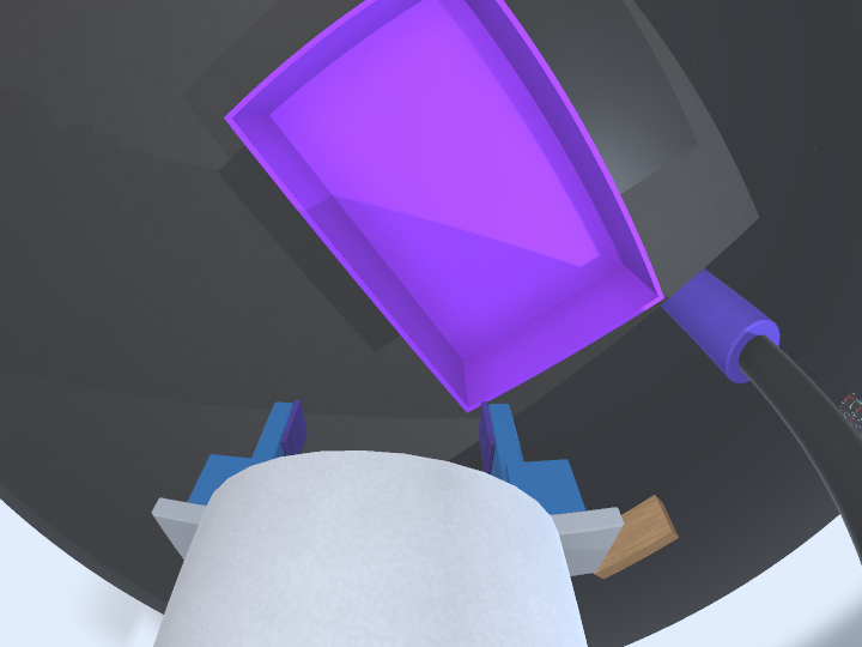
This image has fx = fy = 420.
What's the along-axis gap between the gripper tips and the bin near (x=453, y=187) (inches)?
9.7 inches
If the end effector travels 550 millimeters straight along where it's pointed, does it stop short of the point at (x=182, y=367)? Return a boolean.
false
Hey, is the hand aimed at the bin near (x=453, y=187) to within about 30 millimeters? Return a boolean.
false
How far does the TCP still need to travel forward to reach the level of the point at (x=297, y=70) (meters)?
0.195 meters
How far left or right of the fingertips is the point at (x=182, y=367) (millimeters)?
left 267 millimeters
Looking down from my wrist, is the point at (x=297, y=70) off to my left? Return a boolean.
true
